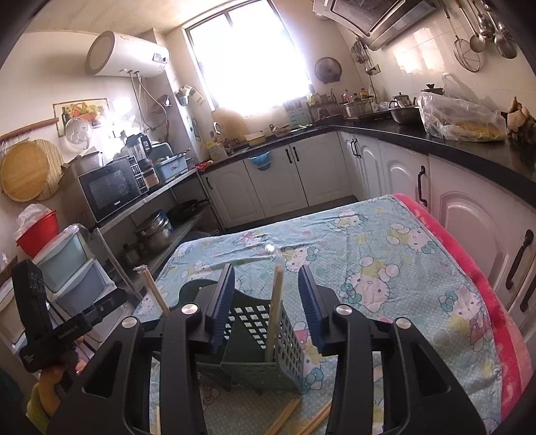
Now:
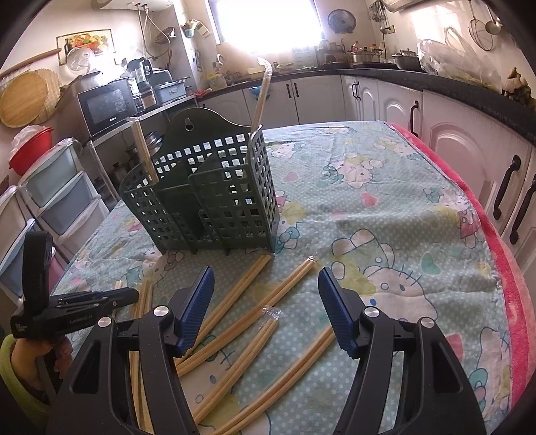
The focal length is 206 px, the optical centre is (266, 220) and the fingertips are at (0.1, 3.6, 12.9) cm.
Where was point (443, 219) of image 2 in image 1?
[455, 334]
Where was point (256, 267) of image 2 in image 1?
[288, 409]
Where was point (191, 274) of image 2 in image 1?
[231, 412]
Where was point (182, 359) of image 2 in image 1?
out of view
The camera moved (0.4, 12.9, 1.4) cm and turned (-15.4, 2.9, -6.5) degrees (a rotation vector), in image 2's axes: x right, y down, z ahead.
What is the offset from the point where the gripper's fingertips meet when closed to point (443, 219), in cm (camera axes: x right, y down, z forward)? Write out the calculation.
Same point in image 1: (455, 334)
Lens distortion: too large to triangulate
Depth by eye: about 18.3 cm
Right of the camera: about 21.8 cm
Down from the camera: about -0.1 cm
From the fingertips = (right, down, depth) - fingertips = (21.8, -0.1, 18.3) - (0.1, 3.6, 12.9) = (21.7, -3.7, 5.4) cm
Between the fingers? no
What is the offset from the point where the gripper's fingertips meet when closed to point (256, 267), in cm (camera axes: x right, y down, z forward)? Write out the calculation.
Same point in image 1: (288, 409)
Lens distortion: too large to triangulate
Depth by eye: about 20.9 cm
Right of the camera = (x - centre x) * depth / focal length = (256 - 266) * 20.9 / 206 = -1.0 cm
Down from the camera = (y - centre y) * depth / focal length = (267 - 220) * 20.9 / 206 = 4.8 cm
From the fingertips = (right, down, depth) - fingertips = (-1.0, 4.8, 20.9) - (0.1, 3.6, 12.9) = (-1.1, 1.2, 8.0) cm
Between the fingers? no
